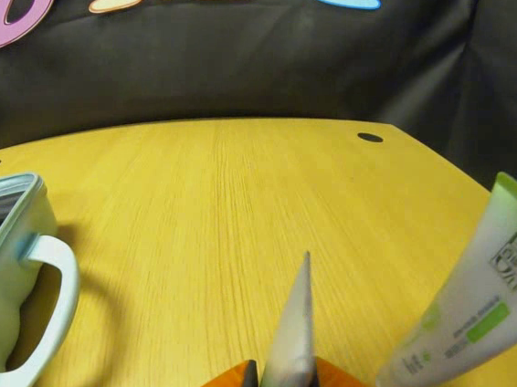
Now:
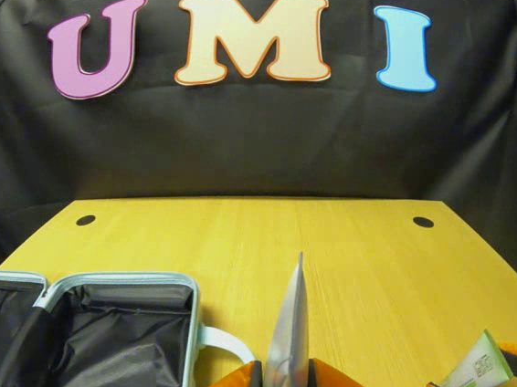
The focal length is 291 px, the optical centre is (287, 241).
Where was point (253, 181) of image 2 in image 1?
[167, 105]
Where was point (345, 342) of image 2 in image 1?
[253, 263]
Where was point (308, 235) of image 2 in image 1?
[225, 152]
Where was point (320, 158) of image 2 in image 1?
[244, 75]
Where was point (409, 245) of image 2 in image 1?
[354, 157]
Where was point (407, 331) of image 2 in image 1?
[354, 249]
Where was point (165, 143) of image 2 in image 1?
[76, 74]
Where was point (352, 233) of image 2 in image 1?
[278, 148]
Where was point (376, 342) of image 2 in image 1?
[304, 263]
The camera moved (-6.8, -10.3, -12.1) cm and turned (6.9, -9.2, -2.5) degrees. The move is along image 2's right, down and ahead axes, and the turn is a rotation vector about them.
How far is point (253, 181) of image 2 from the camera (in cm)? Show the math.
Same point in image 1: (167, 105)
Lens distortion: too large to triangulate
Depth ≈ 72.6 cm
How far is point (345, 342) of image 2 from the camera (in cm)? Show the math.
Same point in image 1: (253, 263)
Lens distortion: too large to triangulate
Depth ≈ 36.0 cm
